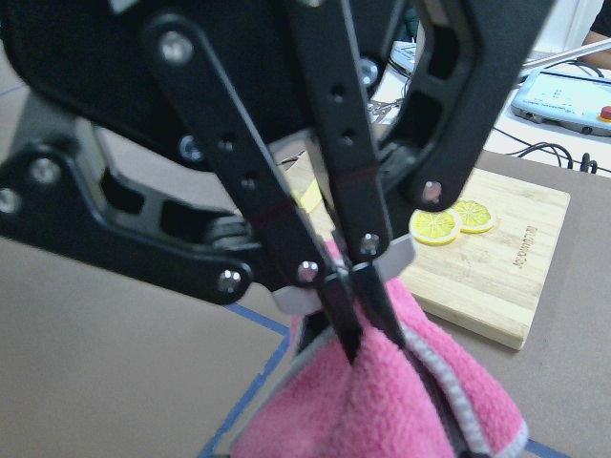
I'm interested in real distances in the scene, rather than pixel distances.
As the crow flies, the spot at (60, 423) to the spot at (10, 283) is 193 mm.
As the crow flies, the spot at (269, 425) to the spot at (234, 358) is 258 mm.
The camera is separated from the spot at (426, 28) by 100 mm.
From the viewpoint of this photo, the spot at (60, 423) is 348 mm away.
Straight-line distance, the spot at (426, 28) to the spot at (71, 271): 479 mm.
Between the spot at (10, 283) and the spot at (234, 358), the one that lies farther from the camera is the spot at (10, 283).
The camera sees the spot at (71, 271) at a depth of 476 mm.
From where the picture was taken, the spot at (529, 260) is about 440 mm away.
